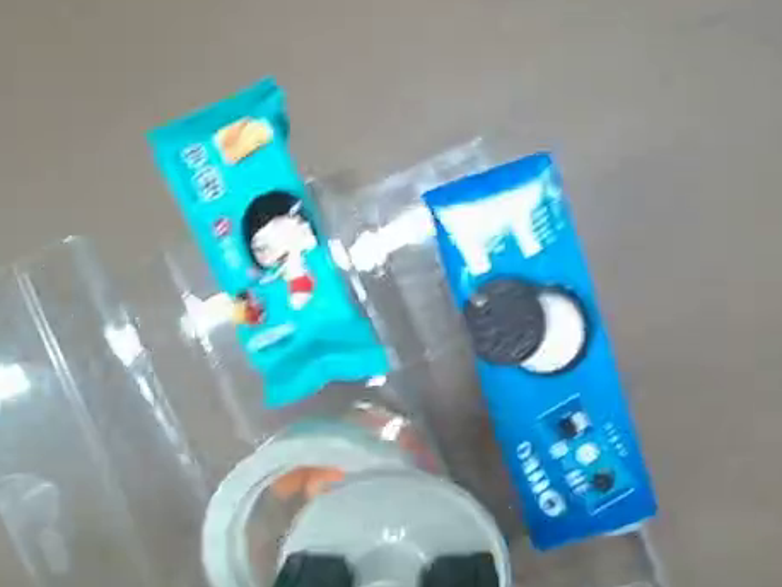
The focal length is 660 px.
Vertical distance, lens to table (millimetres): 385
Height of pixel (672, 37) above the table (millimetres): 0
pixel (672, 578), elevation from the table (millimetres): 0
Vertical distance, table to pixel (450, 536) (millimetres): 235
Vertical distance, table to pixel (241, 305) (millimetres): 125
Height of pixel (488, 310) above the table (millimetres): 83
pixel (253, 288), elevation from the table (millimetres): 126
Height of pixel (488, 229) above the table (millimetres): 83
